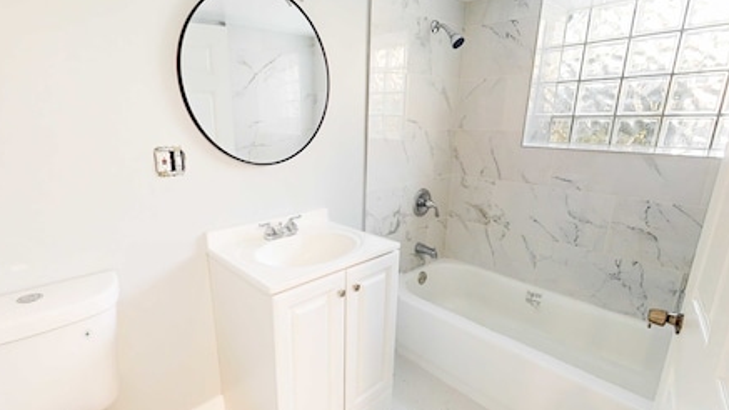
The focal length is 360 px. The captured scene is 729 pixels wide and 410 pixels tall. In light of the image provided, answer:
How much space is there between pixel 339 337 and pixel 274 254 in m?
0.44

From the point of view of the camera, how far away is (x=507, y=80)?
2220 millimetres

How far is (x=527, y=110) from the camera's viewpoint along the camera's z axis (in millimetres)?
2176

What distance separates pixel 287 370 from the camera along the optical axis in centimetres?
116

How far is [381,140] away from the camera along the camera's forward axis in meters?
2.00

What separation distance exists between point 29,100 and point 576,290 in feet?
8.48

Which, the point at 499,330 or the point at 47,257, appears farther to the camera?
the point at 499,330

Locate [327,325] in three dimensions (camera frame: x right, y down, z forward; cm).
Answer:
(-14, 44, 127)

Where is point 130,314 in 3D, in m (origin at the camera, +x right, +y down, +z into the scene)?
(-0.87, 0.40, 1.20)

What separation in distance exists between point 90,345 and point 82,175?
526mm

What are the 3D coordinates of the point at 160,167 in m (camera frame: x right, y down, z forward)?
(-0.73, -0.13, 1.19)

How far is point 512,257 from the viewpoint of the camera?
2.37m

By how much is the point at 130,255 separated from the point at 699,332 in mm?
1543

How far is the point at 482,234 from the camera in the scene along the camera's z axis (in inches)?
97.4

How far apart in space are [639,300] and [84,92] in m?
2.56

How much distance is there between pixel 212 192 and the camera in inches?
53.1

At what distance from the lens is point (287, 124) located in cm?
154

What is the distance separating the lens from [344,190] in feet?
6.14

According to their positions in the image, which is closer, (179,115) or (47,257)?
(47,257)

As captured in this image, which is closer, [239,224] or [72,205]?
[72,205]

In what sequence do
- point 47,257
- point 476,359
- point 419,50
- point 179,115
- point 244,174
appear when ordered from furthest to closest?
point 419,50 > point 476,359 > point 244,174 > point 179,115 > point 47,257

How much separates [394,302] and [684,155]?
4.80 feet

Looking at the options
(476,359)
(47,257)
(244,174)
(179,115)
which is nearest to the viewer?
(47,257)
